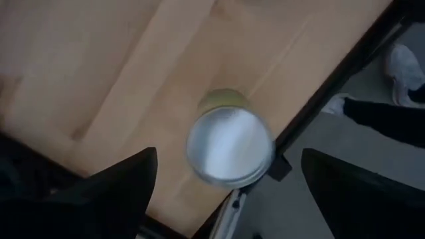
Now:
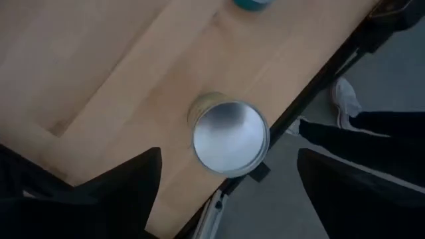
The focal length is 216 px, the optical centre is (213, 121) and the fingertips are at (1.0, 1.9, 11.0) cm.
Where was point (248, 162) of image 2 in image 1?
[253, 172]
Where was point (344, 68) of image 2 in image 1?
[389, 39]
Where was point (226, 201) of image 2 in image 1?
[244, 200]
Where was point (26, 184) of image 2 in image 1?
[54, 186]
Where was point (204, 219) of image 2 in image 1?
[221, 219]
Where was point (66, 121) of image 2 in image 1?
[83, 127]
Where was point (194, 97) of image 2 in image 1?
[203, 94]
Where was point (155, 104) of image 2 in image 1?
[164, 104]
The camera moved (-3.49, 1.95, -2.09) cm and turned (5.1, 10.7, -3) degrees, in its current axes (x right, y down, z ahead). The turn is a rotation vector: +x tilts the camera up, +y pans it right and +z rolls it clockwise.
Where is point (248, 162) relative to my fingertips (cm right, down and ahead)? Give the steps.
Match in image 1: (253, 172)
Lens distortion: small
Corrected for the turn = (253, 172) rotated by (-5.1, -10.7, 3) degrees = (209, 193)
Disparity in x = 209 - 248 = -39 px
Pixels from centre = 209 - 213 = -4 px
Depth = (focal length * move right - pixels from centre * move ahead) / disparity = (216 * (-3.49) - (-4) * (-2.09)) / (-39) = (-753.84 - 8.36) / (-39) = -762.2 / (-39) = 19.5 cm
Right of the camera = (x - centre x) * depth / focal length = (248 - 213) * 19.5 / 216 = 3.2 cm
Down from the camera = (y - centre y) * depth / focal length = (162 - 121) * 19.5 / 216 = 3.7 cm
From the fingertips = (right, down, depth) - fingertips = (3.2, 3.7, 19.5) - (1.0, 1.9, 11.0) = (2.2, 1.8, 8.5) cm
Between the fingers? no
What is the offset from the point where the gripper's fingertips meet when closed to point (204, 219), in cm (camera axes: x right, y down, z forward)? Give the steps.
Match in image 1: (221, 219)
Lens distortion: small
Corrected for the turn = (221, 219) rotated by (-5.1, -10.7, 3) degrees = (174, 244)
Disparity in x = 174 - 204 = -30 px
Pixels from centre = 174 - 213 = -39 px
Depth = (focal length * move right - pixels from centre * move ahead) / disparity = (216 * (-3.49) - (-39) * (-2.09)) / (-30) = (-753.84 - 81.51) / (-30) = -835.35 / (-30) = 27.8 cm
Right of the camera = (x - centre x) * depth / focal length = (204 - 213) * 27.8 / 216 = -1.2 cm
Down from the camera = (y - centre y) * depth / focal length = (219 - 121) * 27.8 / 216 = 12.6 cm
From the fingertips = (right, down, depth) - fingertips = (-1.2, 12.6, 27.8) - (1.0, 1.9, 11.0) = (-2.2, 10.7, 16.8) cm
Between the fingers? no
